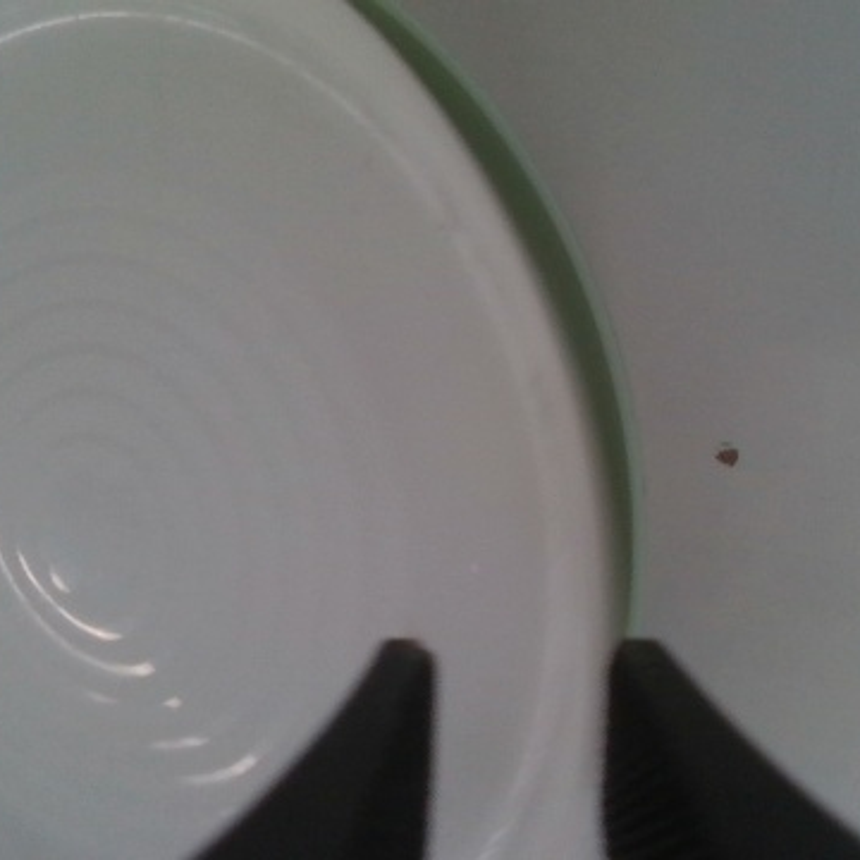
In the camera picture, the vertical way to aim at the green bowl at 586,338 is up.
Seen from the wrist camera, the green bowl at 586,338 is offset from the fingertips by 1.4 cm right.
